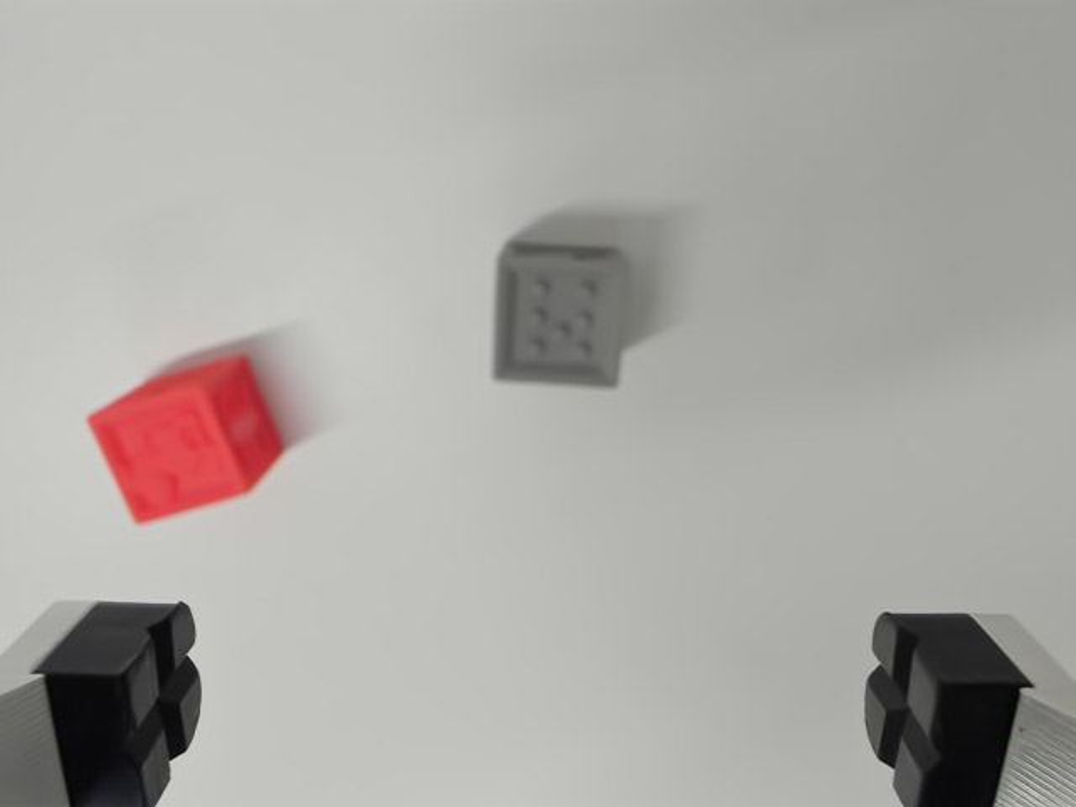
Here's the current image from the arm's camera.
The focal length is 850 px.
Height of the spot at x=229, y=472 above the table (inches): 2.0
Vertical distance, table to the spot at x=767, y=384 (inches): 0.0
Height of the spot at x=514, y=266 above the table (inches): 2.0
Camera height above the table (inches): 16.0
